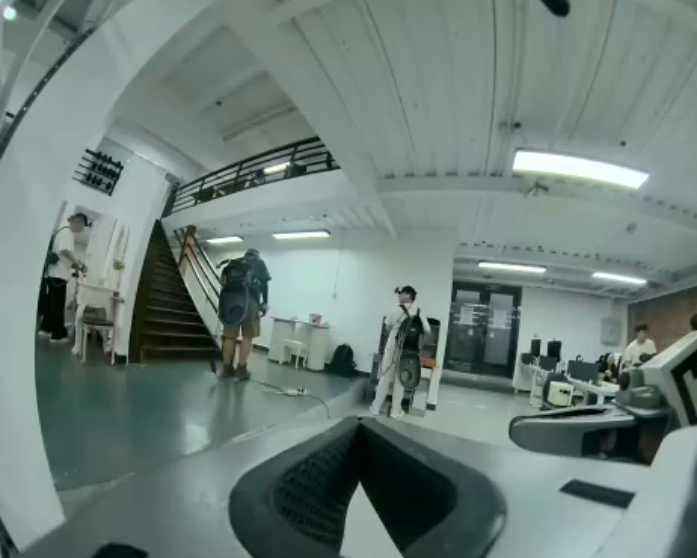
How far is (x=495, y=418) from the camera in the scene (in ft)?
8.671

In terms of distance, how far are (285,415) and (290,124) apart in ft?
22.246

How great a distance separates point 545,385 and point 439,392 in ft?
6.894

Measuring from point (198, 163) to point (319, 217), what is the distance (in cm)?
497.1

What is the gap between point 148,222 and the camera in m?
1.981

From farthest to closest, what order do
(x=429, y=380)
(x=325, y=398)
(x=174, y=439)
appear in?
(x=429, y=380)
(x=325, y=398)
(x=174, y=439)

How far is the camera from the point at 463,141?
1845 mm

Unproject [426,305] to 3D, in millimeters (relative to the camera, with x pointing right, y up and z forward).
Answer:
(1193, -390, 3365)

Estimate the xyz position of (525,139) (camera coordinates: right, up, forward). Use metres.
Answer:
(1.517, 1.271, 1.557)

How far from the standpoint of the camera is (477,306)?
5.358 metres

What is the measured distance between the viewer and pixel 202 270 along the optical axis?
3796 mm

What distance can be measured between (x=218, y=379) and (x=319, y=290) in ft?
7.766

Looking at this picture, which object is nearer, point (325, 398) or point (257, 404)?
point (257, 404)

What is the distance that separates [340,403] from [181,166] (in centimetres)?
770.3

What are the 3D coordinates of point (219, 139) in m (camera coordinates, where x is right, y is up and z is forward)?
(-3.850, 4.316, 5.958)

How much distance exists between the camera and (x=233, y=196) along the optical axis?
3.799 meters

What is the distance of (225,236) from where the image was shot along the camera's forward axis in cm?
494.8

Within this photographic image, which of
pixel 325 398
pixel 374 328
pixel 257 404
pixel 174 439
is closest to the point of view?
pixel 174 439

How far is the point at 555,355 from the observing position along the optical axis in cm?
296.2

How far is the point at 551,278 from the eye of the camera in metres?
4.120

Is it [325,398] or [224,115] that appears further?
[224,115]

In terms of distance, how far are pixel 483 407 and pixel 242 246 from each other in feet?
19.725

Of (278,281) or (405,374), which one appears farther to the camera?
(278,281)
